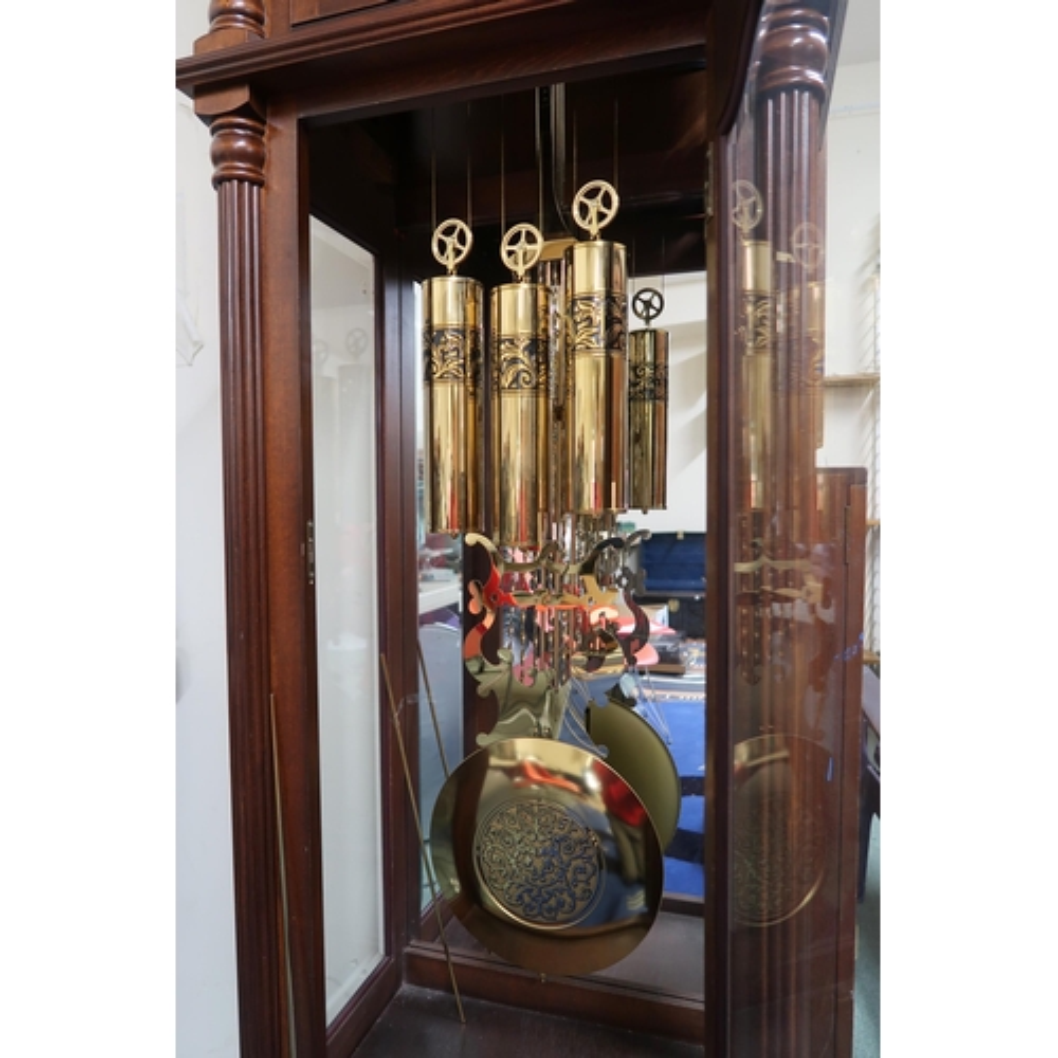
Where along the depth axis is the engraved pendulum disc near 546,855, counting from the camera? 83.0 cm
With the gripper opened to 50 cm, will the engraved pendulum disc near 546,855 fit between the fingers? yes
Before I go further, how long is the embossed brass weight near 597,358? 29.9 cm
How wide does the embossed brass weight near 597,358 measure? 5.4 cm
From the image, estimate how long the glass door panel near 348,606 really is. 83.2 cm
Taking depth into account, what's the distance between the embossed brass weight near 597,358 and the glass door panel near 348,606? 38.2 cm
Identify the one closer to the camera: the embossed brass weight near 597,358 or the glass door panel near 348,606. the embossed brass weight
